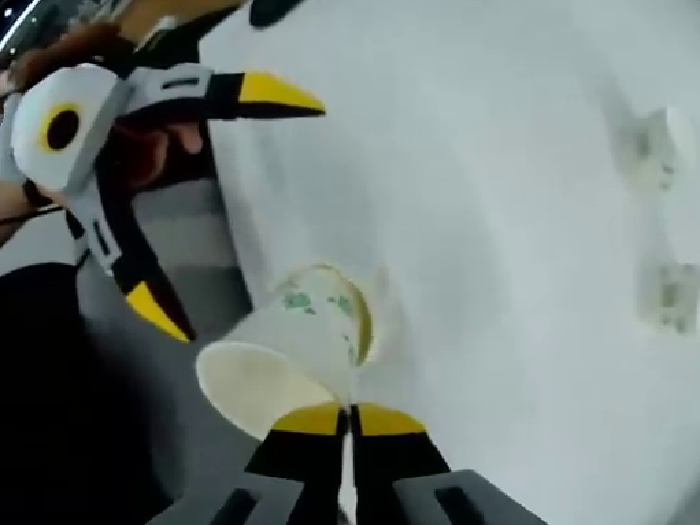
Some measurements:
The estimated depth of point column 259, row 396 from the camera is 12 centimeters.
The estimated depth of the table at column 508, row 215 from the camera is 20 centimeters.
The estimated depth of point column 304, row 144 from the camera is 26 centimeters.
